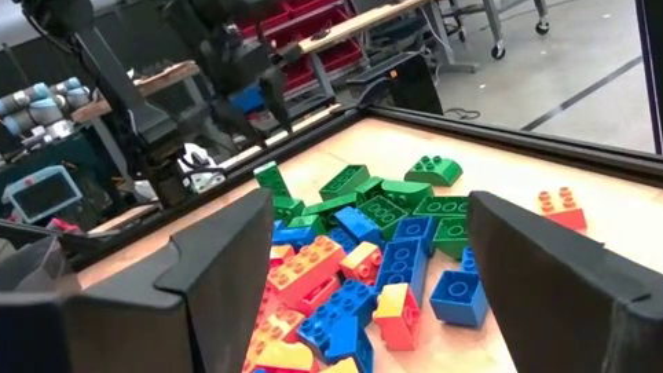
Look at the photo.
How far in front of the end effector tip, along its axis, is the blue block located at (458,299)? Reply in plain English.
Around 0.151 m to go.
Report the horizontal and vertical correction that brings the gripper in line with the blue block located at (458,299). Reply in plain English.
Correction is 0.076 m right and 0.163 m down.
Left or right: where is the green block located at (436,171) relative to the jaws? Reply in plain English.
Pretty sure it's right.
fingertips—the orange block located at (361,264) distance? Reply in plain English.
0.279 m in a straight line.
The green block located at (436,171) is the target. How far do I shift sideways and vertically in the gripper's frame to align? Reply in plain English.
To center the green block located at (436,171) on the tool axis, the gripper moves 0.104 m right and 0.163 m down.
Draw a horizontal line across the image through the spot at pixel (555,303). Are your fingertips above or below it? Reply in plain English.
The fingertips appear above the spot at pixel (555,303) in the image.
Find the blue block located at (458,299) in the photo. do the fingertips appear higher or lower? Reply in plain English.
The fingertips are higher in the photo.
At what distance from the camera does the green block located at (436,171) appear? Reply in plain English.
I'd estimate 0.499 m.
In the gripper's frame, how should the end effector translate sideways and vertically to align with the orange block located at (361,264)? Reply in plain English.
It's 0.012 m right and 0.180 m down in the gripper's frame.
